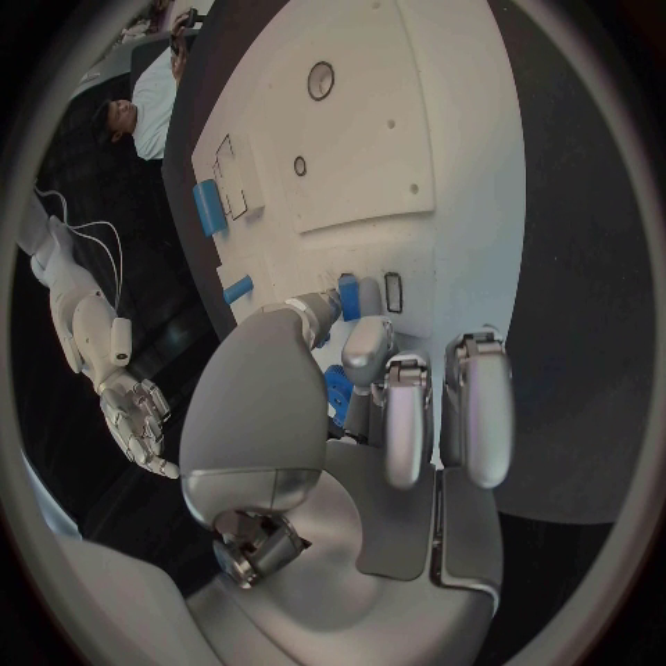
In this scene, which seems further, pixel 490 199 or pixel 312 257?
pixel 312 257

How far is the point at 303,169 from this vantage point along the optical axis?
11.7 centimetres

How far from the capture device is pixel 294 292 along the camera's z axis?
193 mm

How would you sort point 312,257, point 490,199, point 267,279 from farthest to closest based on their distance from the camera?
point 267,279
point 312,257
point 490,199

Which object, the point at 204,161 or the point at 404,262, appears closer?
the point at 404,262

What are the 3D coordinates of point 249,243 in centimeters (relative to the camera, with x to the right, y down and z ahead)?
(-10.6, -8.5, 20.5)

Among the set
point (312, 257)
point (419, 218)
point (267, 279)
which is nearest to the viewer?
point (419, 218)

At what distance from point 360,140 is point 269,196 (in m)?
0.10

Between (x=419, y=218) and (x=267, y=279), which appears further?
(x=267, y=279)

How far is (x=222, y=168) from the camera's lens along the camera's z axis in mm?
151

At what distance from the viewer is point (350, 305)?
130 millimetres

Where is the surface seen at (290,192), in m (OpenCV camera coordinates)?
(-0.036, -0.088, 0.132)

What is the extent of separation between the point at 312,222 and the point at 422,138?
89 millimetres

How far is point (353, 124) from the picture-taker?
85mm

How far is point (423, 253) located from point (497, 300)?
0.05 m

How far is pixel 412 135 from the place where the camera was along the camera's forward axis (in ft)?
0.24

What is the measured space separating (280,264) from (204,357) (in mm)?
1154

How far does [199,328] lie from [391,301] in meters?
1.24

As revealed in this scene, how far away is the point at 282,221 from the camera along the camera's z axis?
0.525 ft

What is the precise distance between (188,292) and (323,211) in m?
1.17

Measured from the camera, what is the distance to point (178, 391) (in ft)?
2.88

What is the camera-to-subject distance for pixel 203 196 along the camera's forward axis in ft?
0.58

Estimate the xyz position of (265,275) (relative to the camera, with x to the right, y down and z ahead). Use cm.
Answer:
(-8.2, -5.1, 20.6)
